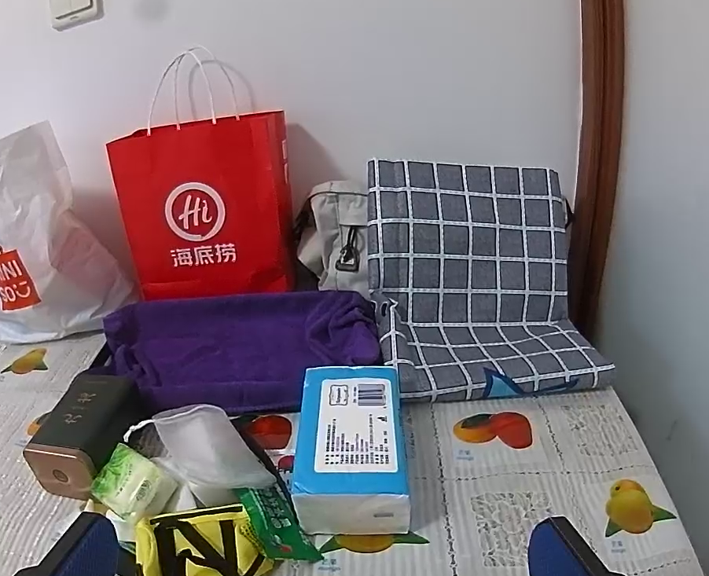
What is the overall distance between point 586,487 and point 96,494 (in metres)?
0.45

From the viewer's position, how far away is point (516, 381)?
1.637ft

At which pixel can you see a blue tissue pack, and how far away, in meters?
(352, 450), 0.368 meters

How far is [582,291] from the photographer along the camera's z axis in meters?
0.79

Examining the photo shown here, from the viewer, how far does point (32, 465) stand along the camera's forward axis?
1.197 feet

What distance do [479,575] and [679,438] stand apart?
0.41 metres

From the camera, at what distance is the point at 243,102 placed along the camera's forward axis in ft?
2.28

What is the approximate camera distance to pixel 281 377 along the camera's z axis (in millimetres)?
540

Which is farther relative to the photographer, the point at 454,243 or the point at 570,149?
the point at 570,149

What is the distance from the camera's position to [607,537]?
1.097 ft

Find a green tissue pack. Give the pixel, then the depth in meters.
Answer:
[133,486], 0.342 meters

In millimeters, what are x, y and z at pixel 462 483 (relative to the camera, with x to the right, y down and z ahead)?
(100, 173, 403)

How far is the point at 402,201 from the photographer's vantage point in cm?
60.3

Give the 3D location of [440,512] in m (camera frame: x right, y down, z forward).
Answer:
(0.076, 0.188, 0.375)

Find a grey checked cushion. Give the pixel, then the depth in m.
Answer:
(470, 262), 0.612 m

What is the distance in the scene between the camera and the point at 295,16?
645mm

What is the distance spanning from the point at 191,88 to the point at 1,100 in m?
0.36

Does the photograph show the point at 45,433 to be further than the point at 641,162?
No

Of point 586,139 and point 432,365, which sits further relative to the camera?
point 586,139

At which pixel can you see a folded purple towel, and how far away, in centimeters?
[235,344], 60.9 centimeters

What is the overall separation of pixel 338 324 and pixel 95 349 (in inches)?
13.89
